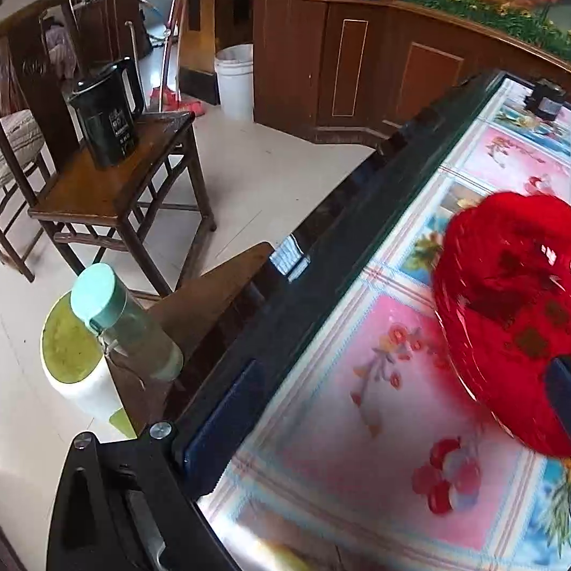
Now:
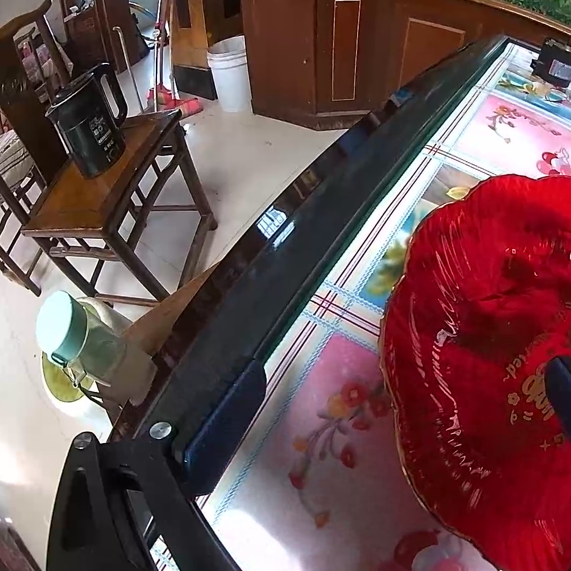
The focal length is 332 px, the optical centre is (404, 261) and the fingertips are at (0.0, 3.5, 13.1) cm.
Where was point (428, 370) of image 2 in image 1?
[452, 317]
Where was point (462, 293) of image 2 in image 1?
[473, 273]
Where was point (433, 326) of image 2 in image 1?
[454, 290]
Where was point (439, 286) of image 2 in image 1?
[459, 267]
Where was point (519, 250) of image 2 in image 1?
[511, 247]
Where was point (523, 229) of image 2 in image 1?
[514, 232]
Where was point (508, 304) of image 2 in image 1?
[502, 283]
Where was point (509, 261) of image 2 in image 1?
[503, 254]
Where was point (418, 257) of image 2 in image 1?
[446, 240]
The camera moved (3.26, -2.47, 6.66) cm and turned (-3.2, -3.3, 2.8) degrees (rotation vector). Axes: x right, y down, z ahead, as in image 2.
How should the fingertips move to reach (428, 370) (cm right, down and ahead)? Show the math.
In image 1: (452, 317)
Lens distortion: small
With the camera's turn undone = (452, 317) rotated by (3.2, 3.3, -2.8) degrees = (474, 296)
Shift in y = 296 - 370 = -74 px
Pixels from centre = 296 - 261 = 35 px
Depth = (focal length * move down - pixels from centre * move ahead) / shift = (332 * (-2.47) - 35 * 6.66) / (-74) = (-820.04 - 233.1) / (-74) = -1053.14 / (-74) = 14.2 cm
Right of the camera ~ 1.1 cm
Down from the camera ~ 4.8 cm
Offset = (right, down, depth) - fingertips = (1.1, 4.8, 14.2) - (0.0, 3.5, 13.1) = (1.1, 1.3, 1.1) cm
Would closing now pinch that exact spot? maybe
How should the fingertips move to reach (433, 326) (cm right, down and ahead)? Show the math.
In image 1: (454, 290)
Lens distortion: small
With the camera's turn undone = (454, 290) rotated by (3.2, 3.3, -2.8) degrees = (474, 269)
Shift in y = 269 - 326 = -57 px
Pixels from centre = 269 - 261 = 8 px
Depth = (focal length * move down - pixels from centre * move ahead) / shift = (332 * (-2.47) - 8 * 6.66) / (-57) = (-820.04 - 53.28) / (-57) = -873.32 / (-57) = 15.3 cm
Right of the camera = (x - centre x) * depth / focal length = (433 - 404) * 15.3 / 332 = 1.3 cm
Down from the camera = (y - centre y) * depth / focal length = (326 - 261) * 15.3 / 332 = 3.0 cm
Offset = (right, down, depth) - fingertips = (1.3, 3.0, 15.3) - (0.0, 3.5, 13.1) = (1.3, -0.5, 2.2) cm
Would closing now pinch that exact spot? no
